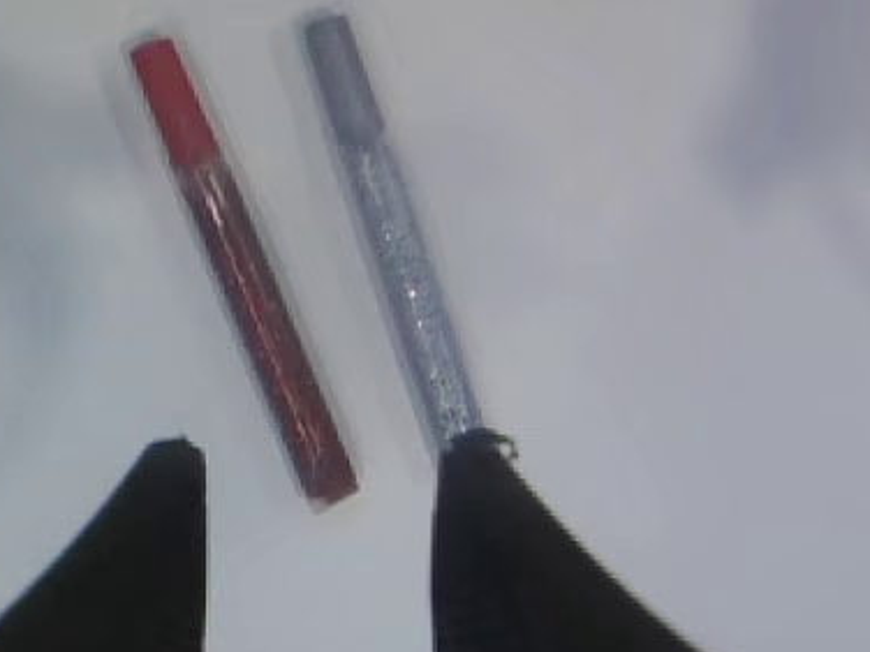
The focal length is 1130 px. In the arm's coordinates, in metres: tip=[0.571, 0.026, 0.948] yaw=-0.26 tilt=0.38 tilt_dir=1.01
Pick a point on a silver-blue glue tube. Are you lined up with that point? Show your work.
Silver-blue glue tube: pixel (426, 338)
Spot straight below the gripper: (234, 334)
Gap right in the picture ~ 0.052 m
Gap up in the picture ~ -0.002 m
Picture right, in the arm's axes = (cos(yaw), sin(yaw)) = (cos(-0.26), sin(-0.26)) = (0.966, -0.257)
Picture up, in the arm's axes = (-sin(yaw), cos(yaw)) = (0.257, 0.966)
Move = gap right * picture right + gap up * picture up = 0.052 * (0.966, -0.257) + (-0.002) * (0.257, 0.966) = (0.050, -0.015) m
New position = tip + move = (0.571, 0.026) + (0.050, -0.015) = (0.621, 0.011) m
Distance to move = sqrt(0.050**2 + (-0.015)**2) = 0.052 m
Lined up (within 0.02 m)? 0.052 >= 0.02, so no
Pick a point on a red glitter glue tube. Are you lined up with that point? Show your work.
Red glitter glue tube: pixel (200, 169)
Spot straight below the gripper: (234, 334)
Gap right in the picture ~ -0.009 m
Gap up in the picture ~ 0.043 m
Picture right, in the arm's axes = (cos(yaw), sin(yaw)) = (cos(-0.26), sin(-0.26)) = (0.966, -0.257)
Picture up, in the arm's axes = (-sin(yaw), cos(yaw)) = (0.257, 0.966)
Move = gap right * picture right + gap up * picture up = -0.009 * (0.966, -0.257) + 0.043 * (0.257, 0.966) = (0.002, 0.044) m
New position = tip + move = (0.571, 0.026) + (0.002, 0.044) = (0.573, 0.070) m
Distance to move = sqrt(0.002**2 + 0.044**2) = 0.044 m
Lined up (within 0.02 m)? 0.044 >= 0.02, so no
